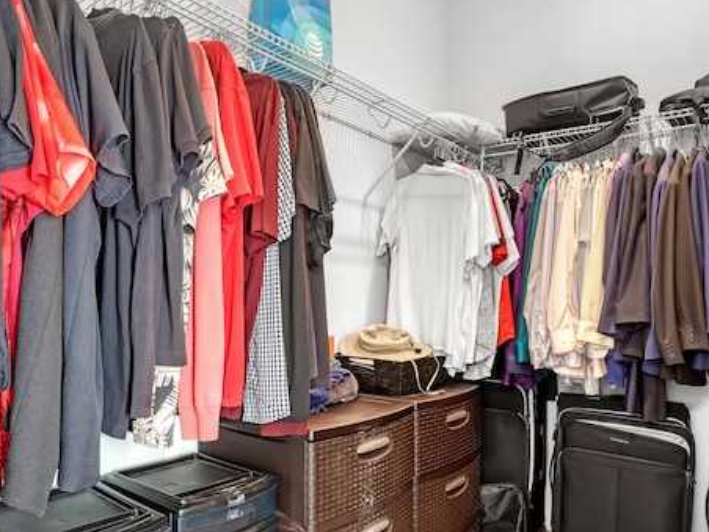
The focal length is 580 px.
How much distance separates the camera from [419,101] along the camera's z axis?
2.97m

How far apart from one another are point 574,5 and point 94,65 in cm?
258

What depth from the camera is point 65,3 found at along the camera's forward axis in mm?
1066

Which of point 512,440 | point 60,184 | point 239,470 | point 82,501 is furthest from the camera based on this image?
point 512,440

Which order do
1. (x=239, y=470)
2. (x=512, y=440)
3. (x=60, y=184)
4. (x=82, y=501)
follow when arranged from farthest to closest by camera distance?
1. (x=512, y=440)
2. (x=239, y=470)
3. (x=82, y=501)
4. (x=60, y=184)

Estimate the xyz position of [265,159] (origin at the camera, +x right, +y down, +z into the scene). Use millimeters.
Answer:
(-222, -263, 1435)

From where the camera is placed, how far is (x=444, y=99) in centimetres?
321

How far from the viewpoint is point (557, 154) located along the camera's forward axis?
260 centimetres

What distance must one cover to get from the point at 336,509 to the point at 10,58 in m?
1.30

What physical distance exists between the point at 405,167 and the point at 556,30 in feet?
3.31

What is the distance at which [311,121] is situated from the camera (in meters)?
1.57

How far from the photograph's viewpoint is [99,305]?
108 centimetres

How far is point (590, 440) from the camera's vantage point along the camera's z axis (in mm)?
2426

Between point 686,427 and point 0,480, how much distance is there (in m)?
2.36

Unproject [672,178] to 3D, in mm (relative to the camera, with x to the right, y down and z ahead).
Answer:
(1115, -307, 2159)

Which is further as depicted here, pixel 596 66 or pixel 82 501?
pixel 596 66

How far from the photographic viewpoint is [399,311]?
251 cm

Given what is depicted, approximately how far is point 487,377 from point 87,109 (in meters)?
1.90

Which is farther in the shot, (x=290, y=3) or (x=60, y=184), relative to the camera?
(x=290, y=3)

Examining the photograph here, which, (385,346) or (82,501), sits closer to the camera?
(82,501)

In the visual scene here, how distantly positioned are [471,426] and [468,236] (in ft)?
2.41

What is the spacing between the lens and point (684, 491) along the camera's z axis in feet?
7.43

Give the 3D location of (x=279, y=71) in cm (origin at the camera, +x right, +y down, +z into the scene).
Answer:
(-24, -63, 188)
